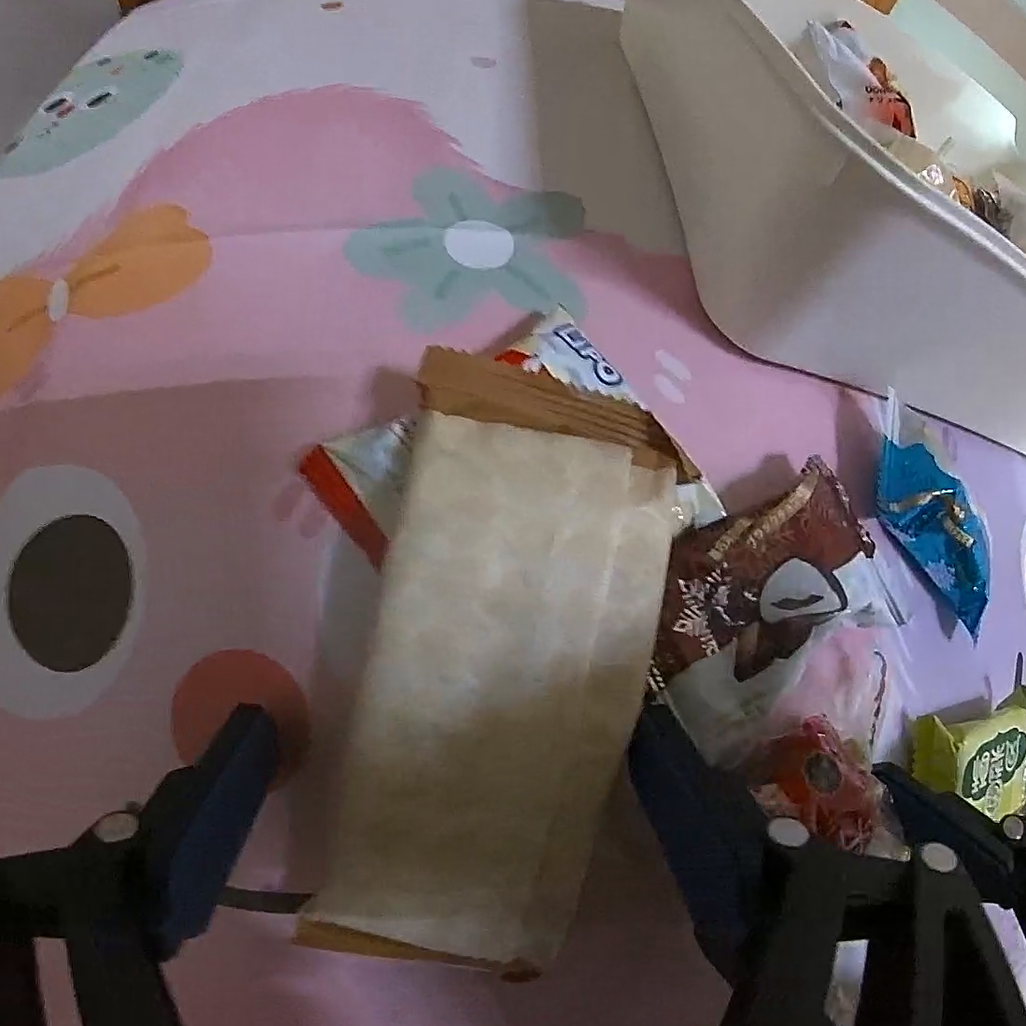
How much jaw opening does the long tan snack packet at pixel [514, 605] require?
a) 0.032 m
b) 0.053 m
b)
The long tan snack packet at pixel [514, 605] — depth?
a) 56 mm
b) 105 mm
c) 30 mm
b)
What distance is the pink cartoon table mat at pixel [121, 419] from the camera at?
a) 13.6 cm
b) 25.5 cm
a)
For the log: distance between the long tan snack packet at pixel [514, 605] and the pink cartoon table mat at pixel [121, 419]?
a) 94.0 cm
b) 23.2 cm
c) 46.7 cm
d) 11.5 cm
d)
